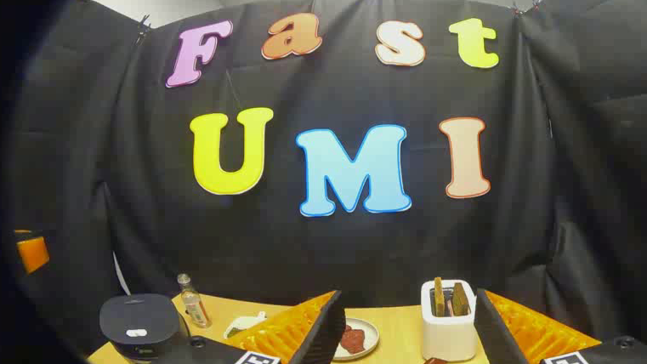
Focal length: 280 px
100 centimeters: is the white chopstick holder at (448,332) farther than that from the camera? Reply YES or NO. NO.
Tell me the distance from the camera to the surface at (270,233). (in centimeters) Looks like 91.2 centimeters.
Check whether the distance from the camera to the surface at (345,139) exceeds 200 centimeters. Reply YES or NO. NO.
What's the as-the-crow-flies distance from the white chopstick holder at (448,332) to the surface at (593,135) in centimeters? Looks like 83.1 centimeters.
Depth to the surface at (251,10), please. (in centimeters) Looks like 96.2 centimeters.
Is the surface at (593,135) nearer the camera than the surface at (621,157) is? Reply YES or NO. NO.
Please determine how far apart the surface at (621,157) and the surface at (343,75) are. (in centimeters) About 98.3 centimeters.
What's the distance to the surface at (519,55) from the camera position in centimeters? That's 80.7 centimeters.
